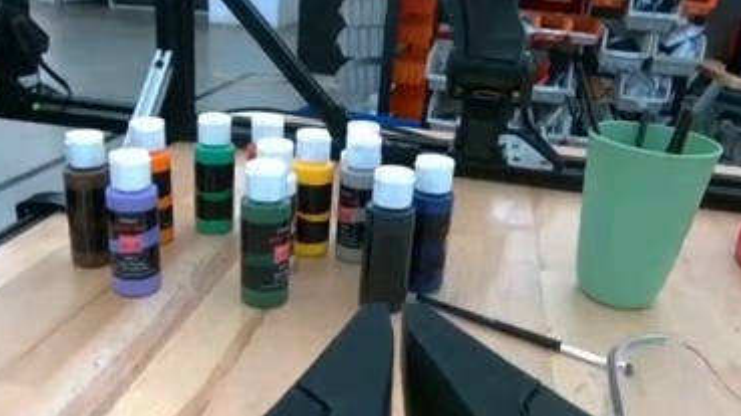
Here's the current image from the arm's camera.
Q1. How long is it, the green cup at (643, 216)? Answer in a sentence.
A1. The object referred to as the green cup at (643, 216) is roughly 0.139 m long.

